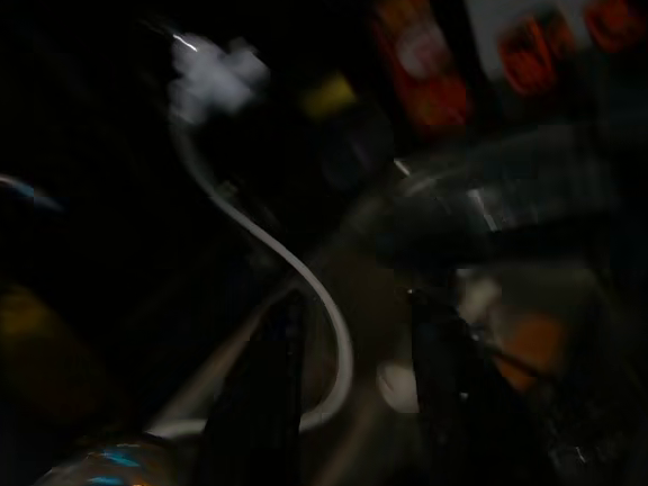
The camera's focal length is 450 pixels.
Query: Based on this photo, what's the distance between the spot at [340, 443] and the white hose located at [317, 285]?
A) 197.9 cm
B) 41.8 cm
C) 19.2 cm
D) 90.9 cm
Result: C)
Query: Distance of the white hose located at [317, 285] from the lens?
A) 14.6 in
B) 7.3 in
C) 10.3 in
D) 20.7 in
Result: D)
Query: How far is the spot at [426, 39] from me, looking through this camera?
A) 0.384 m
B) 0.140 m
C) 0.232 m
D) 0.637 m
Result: D)
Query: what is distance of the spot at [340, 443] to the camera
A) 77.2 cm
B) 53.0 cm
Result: B)
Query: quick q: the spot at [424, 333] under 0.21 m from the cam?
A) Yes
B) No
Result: A)
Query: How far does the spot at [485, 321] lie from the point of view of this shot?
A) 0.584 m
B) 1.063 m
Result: A)
